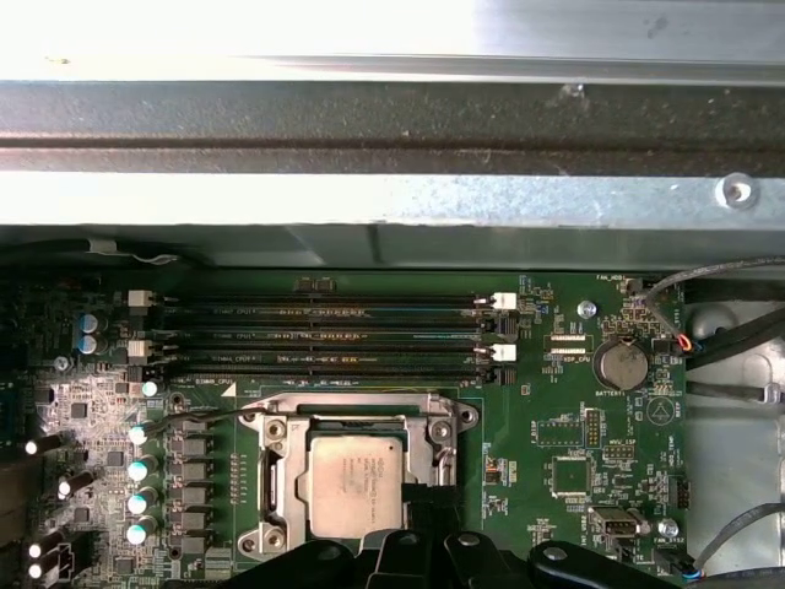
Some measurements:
Operator: What is the distance between the camera and the coin battery (m)?
Robot: 0.204
Operator: how far away is the cpu cover from the camera in this shot
[m]
Robot: 0.208
Operator: Not the length, the width: how wide is the coin battery (m)?
Robot: 0.023
